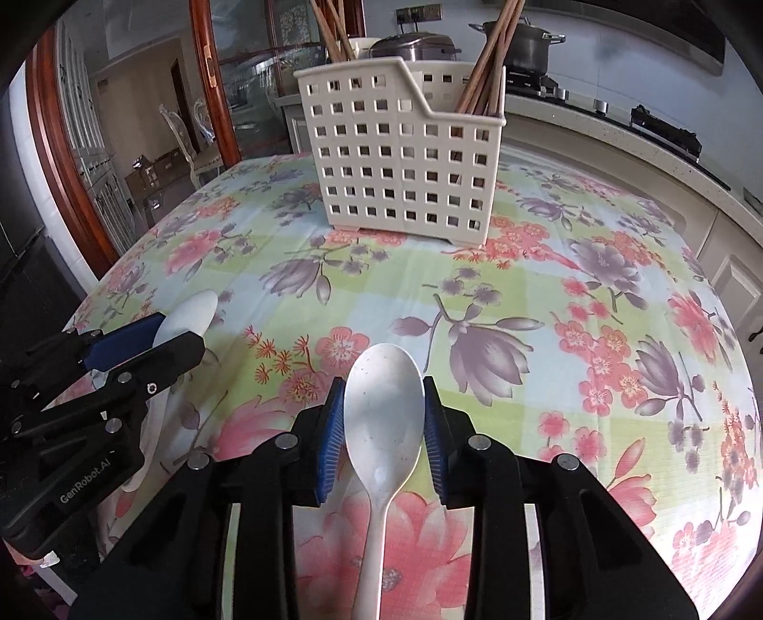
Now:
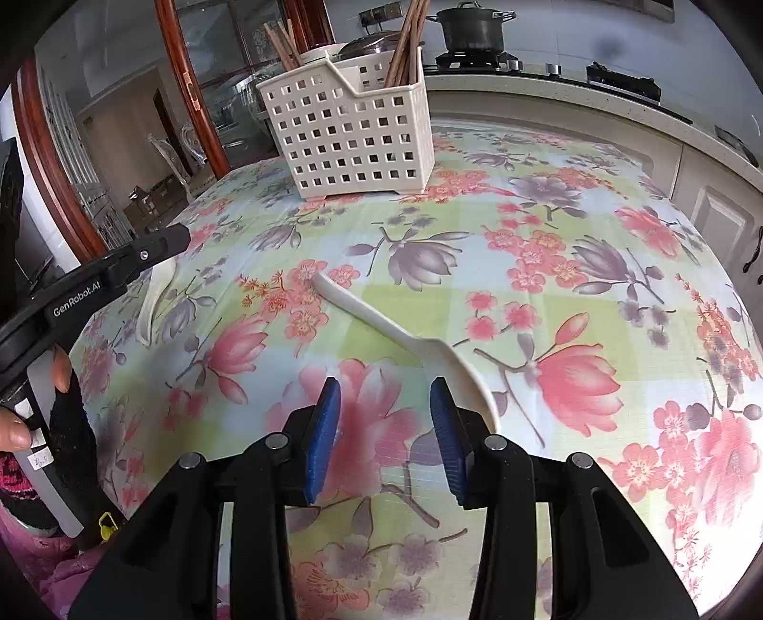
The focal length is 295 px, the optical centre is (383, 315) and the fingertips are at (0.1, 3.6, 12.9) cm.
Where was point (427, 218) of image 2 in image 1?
[490, 290]
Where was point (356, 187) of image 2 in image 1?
[402, 226]
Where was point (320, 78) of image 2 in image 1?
[384, 80]
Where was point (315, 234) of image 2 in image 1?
[349, 286]
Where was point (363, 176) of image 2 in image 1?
[413, 215]
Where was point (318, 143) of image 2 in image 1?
[364, 164]
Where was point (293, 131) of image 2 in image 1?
[333, 141]
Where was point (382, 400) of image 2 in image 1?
[445, 545]
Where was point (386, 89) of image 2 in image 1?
[469, 116]
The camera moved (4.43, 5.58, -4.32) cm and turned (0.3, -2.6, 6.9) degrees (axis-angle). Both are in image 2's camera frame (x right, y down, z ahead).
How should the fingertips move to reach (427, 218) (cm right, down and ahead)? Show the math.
Same point in image 1: (490, 290)
Lens distortion: small
Corrected for the turn = (490, 290) rotated by (-0.3, 2.6, -6.9) degrees = (502, 277)
Disparity in x = 502 - 427 = 75 px
Pixels from centre = 502 - 383 = 119 px
Depth = (focal length * move right - pixels from centre * move ahead) / disparity = (295 * 4.43 - 119 * (-4.32)) / 75 = (1306.85 - (-514.08)) / 75 = 1820.93 / 75 = 24.3 cm
Right of the camera ≈ 3.8 cm
Down from the camera ≈ -8.3 cm
Offset = (right, down, depth) - fingertips = (3.8, -8.3, 24.3) - (0.1, 3.6, 12.9) = (3.7, -11.9, 11.4) cm
Would closing now pinch that exact spot? no
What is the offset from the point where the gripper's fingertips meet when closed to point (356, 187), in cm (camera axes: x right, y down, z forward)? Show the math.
Same point in image 1: (402, 226)
Lens distortion: small
Corrected for the turn = (402, 226) rotated by (-0.3, 2.6, -6.9) degrees = (405, 225)
Disparity in x = 405 - 356 = 49 px
Pixels from centre = 405 - 383 = 22 px
Depth = (focal length * move right - pixels from centre * move ahead) / disparity = (295 * 4.43 - 22 * (-4.32)) / 49 = (1306.85 - (-95.04)) / 49 = 1401.89 / 49 = 28.6 cm
Right of the camera ≈ -2.8 cm
Down from the camera ≈ -13.3 cm
Offset = (right, down, depth) - fingertips = (-2.8, -13.3, 28.6) - (0.1, 3.6, 12.9) = (-2.9, -16.9, 15.7) cm
Would closing now pinch that exact spot? no
